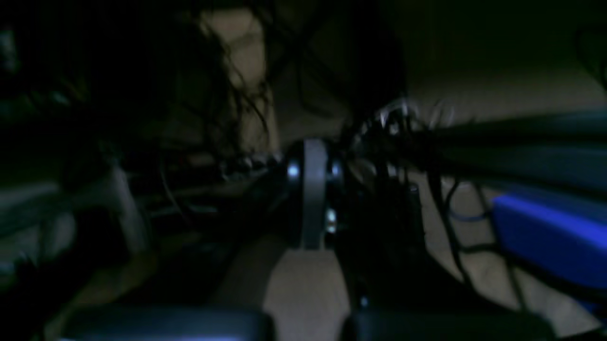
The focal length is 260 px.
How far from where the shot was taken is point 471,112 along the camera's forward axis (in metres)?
0.34

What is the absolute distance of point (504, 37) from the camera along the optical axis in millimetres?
330

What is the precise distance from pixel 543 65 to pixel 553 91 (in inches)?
1.45

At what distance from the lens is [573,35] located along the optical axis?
0.32 meters

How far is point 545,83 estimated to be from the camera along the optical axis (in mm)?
334

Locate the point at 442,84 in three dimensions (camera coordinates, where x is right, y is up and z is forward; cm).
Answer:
(17.9, 11.9, 34.3)

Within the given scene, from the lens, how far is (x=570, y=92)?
332 millimetres

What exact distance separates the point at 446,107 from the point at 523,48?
0.397 ft

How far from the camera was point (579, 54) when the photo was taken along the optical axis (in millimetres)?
326

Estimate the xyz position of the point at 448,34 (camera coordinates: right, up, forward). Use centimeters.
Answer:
(18.3, 18.1, 33.4)

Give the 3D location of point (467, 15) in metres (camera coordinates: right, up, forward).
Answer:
(0.205, 0.203, 0.328)

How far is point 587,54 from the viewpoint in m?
0.33

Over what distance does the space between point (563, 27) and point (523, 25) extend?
50 mm

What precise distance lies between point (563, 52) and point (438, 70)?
0.16 meters

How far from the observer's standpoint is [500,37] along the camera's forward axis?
12.99 inches

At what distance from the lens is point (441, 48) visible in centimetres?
33.7

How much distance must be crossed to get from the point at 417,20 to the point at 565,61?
20.0 cm

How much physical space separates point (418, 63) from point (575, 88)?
0.683 ft
